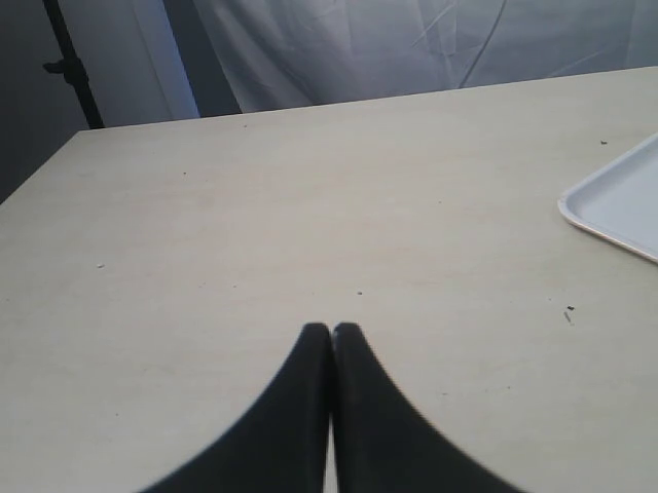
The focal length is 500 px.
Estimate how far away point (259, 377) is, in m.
0.322
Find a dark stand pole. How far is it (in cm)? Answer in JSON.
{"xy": [72, 67], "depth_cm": 77.9}
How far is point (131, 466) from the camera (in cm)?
28.6
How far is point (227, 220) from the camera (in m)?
0.475
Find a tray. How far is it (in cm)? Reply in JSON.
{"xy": [613, 204], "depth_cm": 41.1}
